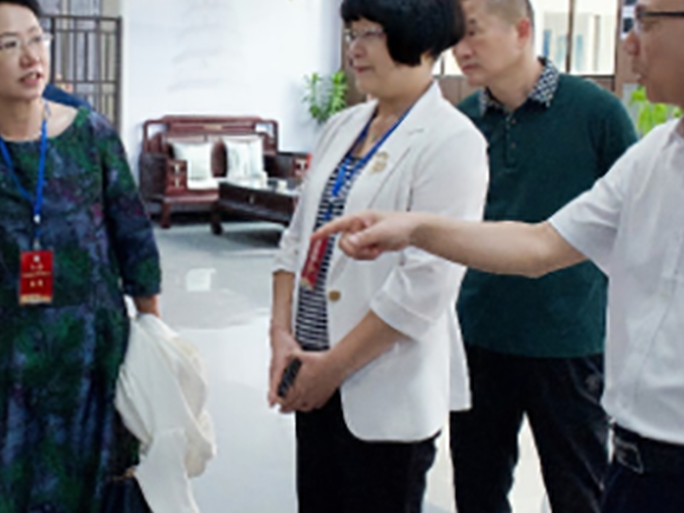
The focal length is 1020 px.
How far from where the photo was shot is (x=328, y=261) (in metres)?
1.69

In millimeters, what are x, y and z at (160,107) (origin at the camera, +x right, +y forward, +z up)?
(-1623, 8987, 1338)

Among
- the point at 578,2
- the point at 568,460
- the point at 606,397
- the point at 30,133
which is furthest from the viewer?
the point at 578,2

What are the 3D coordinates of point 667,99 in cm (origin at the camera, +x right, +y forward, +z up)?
(39, 132, 19)

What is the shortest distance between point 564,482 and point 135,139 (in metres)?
7.25

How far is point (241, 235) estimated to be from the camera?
27.5ft

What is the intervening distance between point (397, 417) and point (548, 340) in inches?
24.7

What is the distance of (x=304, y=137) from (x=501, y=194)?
7.72 metres

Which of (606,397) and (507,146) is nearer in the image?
(606,397)

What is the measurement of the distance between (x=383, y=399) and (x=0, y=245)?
28.0 inches

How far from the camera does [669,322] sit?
1.32 m

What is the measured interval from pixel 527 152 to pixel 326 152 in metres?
0.58

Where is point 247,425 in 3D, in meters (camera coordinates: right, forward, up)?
(-0.35, 3.73, -0.61)

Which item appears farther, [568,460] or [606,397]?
[568,460]

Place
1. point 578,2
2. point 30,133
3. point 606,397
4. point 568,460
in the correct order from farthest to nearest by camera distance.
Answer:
point 578,2 > point 568,460 > point 30,133 > point 606,397

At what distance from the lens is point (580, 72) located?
8.18 meters

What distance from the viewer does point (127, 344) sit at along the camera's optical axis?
1.87 metres

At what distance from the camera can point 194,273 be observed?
6.60 metres

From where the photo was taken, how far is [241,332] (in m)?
5.07

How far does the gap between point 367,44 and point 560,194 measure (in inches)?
27.8

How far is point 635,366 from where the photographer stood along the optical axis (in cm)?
135

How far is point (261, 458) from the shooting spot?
3.41 m
